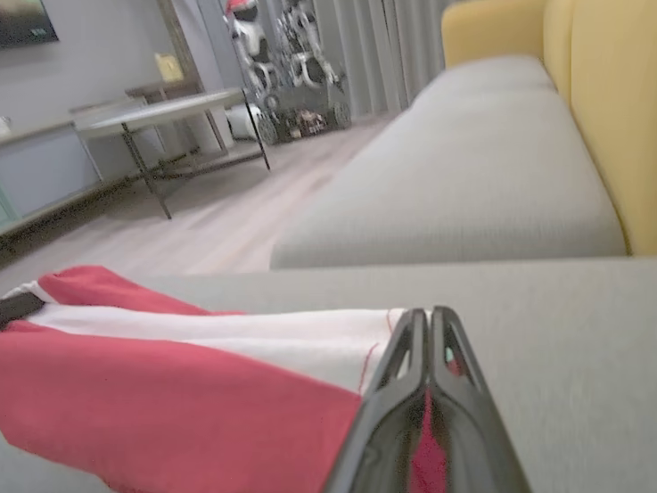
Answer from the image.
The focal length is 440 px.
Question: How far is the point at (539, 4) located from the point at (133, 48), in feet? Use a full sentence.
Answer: Measured in 3D, the distance from the point at (539, 4) to the point at (133, 48) is 8.6 ft.

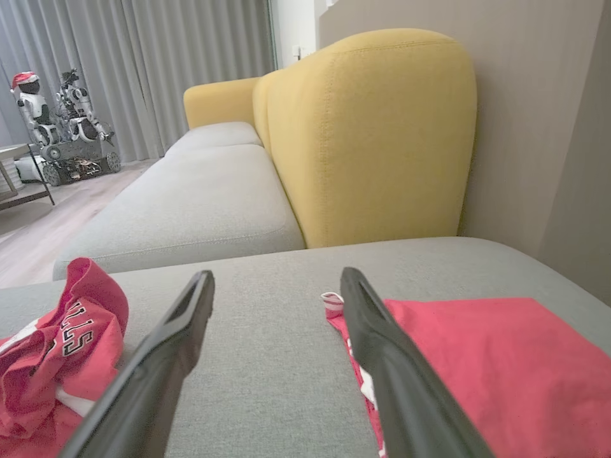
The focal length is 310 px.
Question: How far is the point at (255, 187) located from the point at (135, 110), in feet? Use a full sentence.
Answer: Measured in 3D, the distance from the point at (255, 187) to the point at (135, 110) is 10.6 ft.

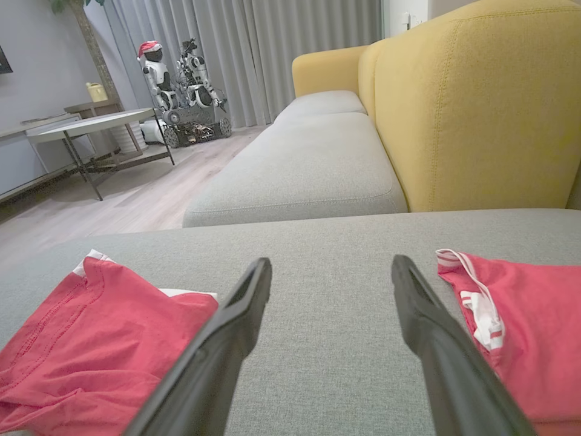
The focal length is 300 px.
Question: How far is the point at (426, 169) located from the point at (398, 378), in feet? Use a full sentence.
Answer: Measured in 3D, the distance from the point at (426, 169) to the point at (398, 378) is 1.6 ft.

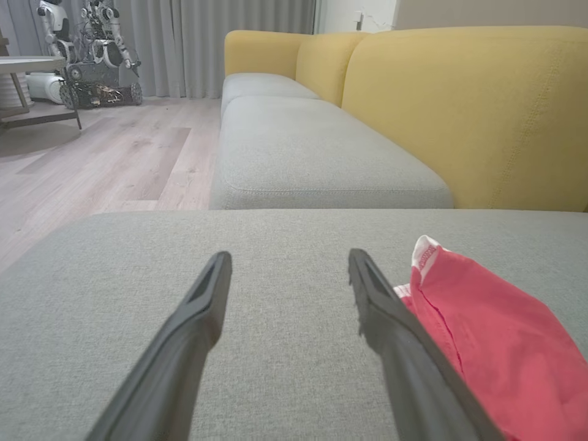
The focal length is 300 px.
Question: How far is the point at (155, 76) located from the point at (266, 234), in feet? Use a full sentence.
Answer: Measured in 3D, the distance from the point at (155, 76) to the point at (266, 234) is 11.8 ft.

